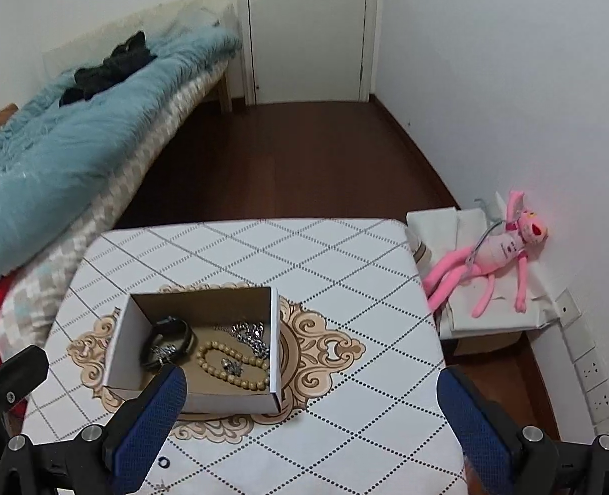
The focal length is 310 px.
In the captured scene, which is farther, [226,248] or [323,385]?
[226,248]

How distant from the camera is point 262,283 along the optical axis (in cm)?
42.2

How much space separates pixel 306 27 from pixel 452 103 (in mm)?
1299

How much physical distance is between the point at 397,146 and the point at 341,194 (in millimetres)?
632

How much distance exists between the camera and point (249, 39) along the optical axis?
178.9 cm

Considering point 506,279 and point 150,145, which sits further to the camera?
point 150,145

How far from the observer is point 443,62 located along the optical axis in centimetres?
106.2

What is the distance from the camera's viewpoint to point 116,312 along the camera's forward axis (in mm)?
385

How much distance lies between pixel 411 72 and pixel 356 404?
5.476ft

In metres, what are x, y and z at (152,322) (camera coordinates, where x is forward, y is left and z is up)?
(0.362, 0.200, -0.094)

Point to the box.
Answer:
(128, 340)

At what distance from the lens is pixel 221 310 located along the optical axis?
1.155 feet

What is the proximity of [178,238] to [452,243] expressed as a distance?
71.6 centimetres

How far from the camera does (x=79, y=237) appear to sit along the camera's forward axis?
19.96 inches

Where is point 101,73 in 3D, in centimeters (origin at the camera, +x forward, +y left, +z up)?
(109.5, 98.7, 88.8)

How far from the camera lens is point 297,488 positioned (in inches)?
9.30

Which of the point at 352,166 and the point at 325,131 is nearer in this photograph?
the point at 352,166

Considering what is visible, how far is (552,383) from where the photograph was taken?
0.575 meters

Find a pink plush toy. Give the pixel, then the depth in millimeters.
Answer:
(499, 250), 707 millimeters
